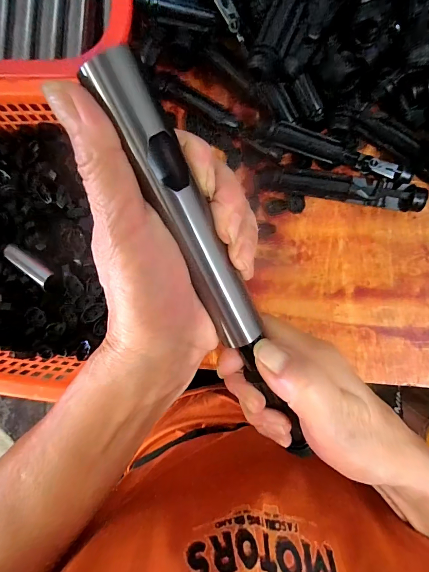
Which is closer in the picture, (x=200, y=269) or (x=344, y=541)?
(x=200, y=269)

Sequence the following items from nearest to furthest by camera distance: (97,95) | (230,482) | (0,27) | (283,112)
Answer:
(97,95)
(230,482)
(283,112)
(0,27)

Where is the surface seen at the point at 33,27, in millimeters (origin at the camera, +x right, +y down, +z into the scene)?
(-289, -415, 521)

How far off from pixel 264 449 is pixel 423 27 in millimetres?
337

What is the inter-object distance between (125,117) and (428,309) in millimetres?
310

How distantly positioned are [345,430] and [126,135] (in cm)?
16.4

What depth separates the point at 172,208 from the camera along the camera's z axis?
0.145m

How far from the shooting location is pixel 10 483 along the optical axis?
174mm

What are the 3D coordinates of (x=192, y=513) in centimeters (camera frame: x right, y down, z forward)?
(-1.3, 13.3, 19.1)

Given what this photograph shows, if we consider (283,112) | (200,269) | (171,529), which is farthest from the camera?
(283,112)

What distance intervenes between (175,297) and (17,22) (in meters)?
0.657

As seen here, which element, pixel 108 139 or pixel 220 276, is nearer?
pixel 108 139

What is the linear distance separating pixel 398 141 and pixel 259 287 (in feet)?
0.607

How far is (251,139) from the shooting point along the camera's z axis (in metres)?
0.313

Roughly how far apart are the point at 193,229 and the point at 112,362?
2.88 inches

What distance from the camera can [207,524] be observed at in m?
0.179

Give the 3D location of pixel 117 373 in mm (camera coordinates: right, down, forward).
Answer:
(-46, 41, 153)

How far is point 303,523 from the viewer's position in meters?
0.189

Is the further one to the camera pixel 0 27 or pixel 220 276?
pixel 0 27

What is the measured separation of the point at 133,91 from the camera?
0.128 metres

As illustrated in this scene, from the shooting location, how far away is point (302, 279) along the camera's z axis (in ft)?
1.054

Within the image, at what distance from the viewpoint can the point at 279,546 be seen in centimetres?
17.8

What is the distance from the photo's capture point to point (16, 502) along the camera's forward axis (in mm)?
173
